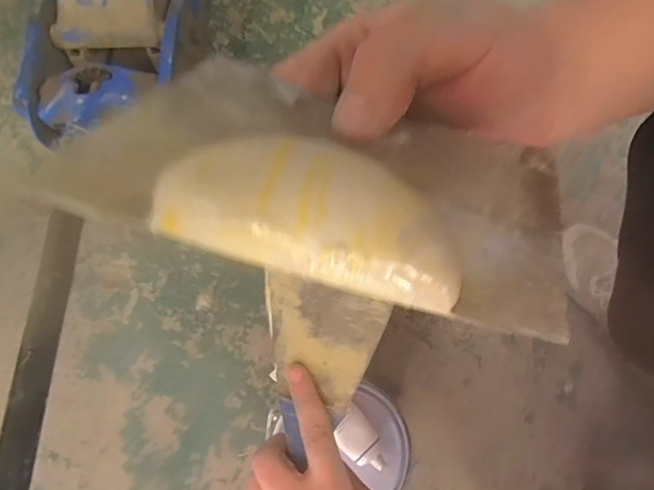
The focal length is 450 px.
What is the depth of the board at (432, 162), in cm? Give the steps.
Endpoints: (40, 161), (568, 306)
True size ≈ 15.9 cm
Size in pixels = √((568 - 40)² + (306 - 161)²) = 548 px
Distance from the camera = focal length × true size / size in pixels = 450 × 15.9 / 548 = 13.1 cm
